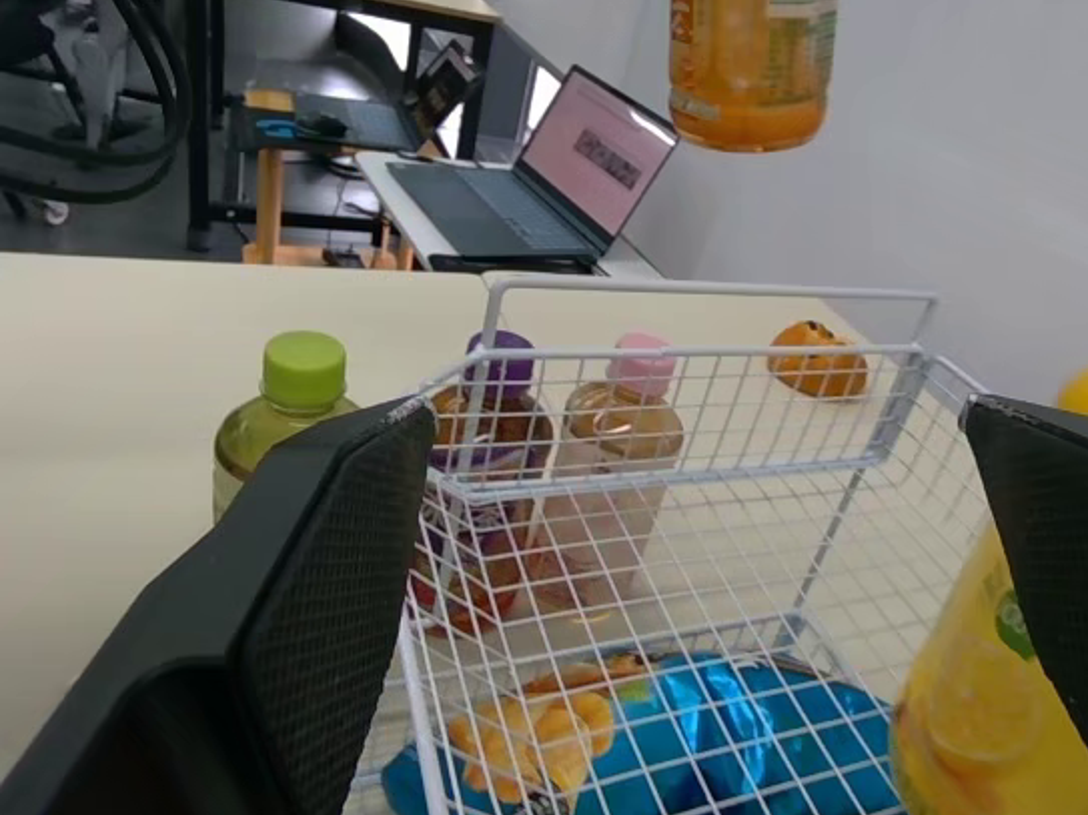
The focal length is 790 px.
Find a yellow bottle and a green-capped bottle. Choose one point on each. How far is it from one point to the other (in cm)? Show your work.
Yellow bottle: pixel (990, 753), depth: about 18.1 cm
Green-capped bottle: pixel (305, 363), depth: about 30.0 cm
Difference in the image plane: about 22.9 cm
Depth difference = 30.0 - 18.1 = 11.9 cm
Straight-line distance = sqrt(difference in the image plane^2 + depth difference^2) = sqrt(22.9^2 + 11.9^2) = 25.8 cm
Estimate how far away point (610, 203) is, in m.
1.22
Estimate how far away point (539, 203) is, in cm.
129.5
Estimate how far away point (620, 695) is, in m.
0.27
